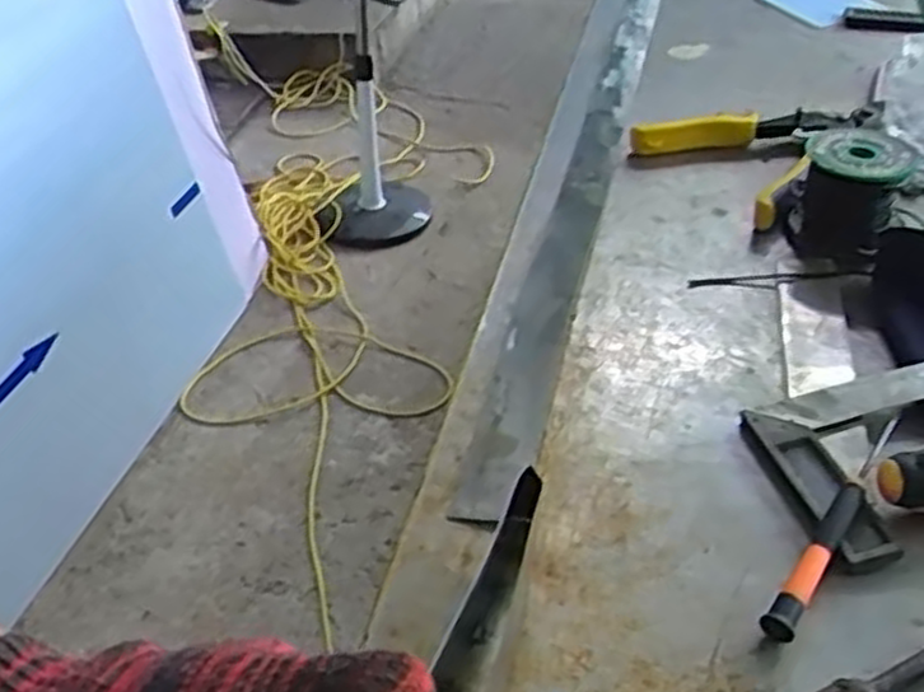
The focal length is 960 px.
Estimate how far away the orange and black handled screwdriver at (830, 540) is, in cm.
46.0
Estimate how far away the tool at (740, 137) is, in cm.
77.4
